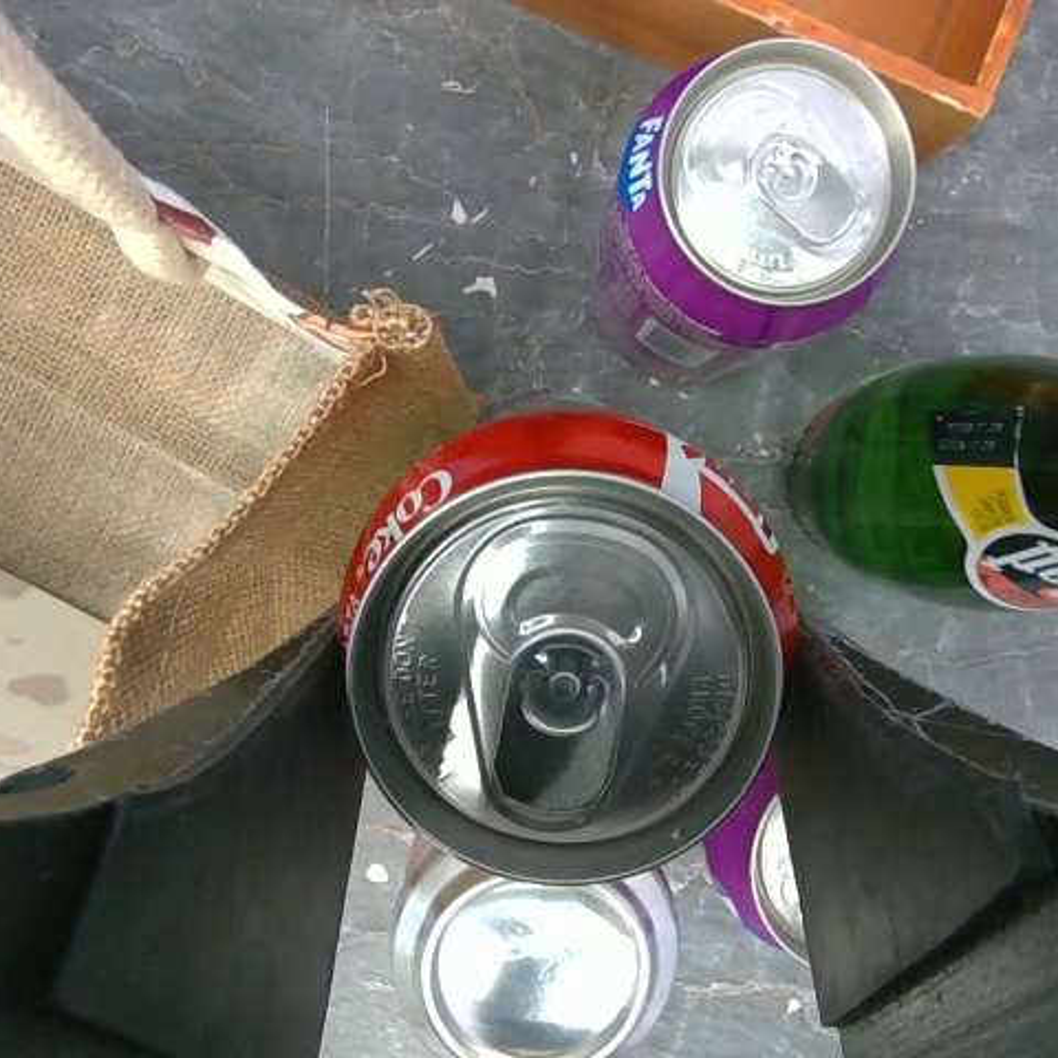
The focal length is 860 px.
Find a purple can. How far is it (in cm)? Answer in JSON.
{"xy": [765, 188], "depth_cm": 17.6}
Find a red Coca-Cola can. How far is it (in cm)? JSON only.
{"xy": [569, 611], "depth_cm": 11.0}
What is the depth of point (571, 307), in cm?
28.5
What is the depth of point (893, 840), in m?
0.087
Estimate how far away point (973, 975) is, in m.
0.071
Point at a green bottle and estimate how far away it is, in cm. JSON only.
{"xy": [1015, 483], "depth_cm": 17.4}
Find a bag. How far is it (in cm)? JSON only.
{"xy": [157, 441], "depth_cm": 27.7}
